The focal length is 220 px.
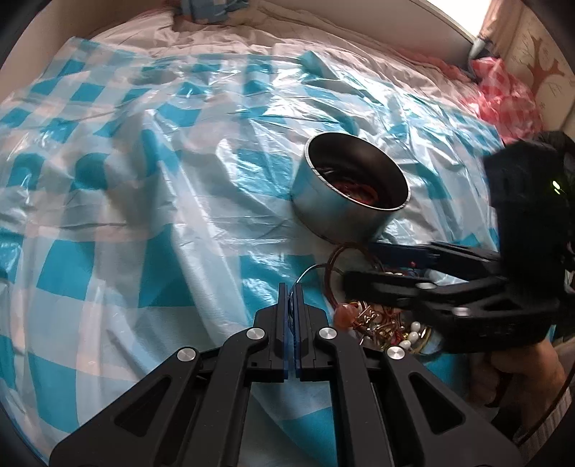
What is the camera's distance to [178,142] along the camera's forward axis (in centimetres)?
19.1

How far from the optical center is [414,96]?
453 mm

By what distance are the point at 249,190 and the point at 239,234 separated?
42 millimetres

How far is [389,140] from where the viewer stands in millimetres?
277

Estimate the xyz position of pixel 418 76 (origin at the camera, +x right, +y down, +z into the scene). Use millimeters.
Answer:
(497, -594, 564)

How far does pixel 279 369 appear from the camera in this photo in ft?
0.215

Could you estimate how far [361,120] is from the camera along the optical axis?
296mm

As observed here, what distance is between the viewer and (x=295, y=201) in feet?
0.605

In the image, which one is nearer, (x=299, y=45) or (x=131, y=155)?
(x=131, y=155)

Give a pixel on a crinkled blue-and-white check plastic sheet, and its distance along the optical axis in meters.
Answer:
(144, 201), 0.153 meters

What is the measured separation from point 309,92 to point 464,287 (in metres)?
0.370

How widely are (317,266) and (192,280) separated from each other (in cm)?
9.0

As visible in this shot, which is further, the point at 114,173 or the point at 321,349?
the point at 114,173

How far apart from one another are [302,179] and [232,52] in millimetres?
477

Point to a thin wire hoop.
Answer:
(309, 270)

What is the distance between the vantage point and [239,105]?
0.251 metres

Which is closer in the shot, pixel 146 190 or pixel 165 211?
pixel 165 211

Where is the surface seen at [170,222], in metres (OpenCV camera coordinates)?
(-0.070, -0.007, 0.121)

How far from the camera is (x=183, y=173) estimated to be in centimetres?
17.2
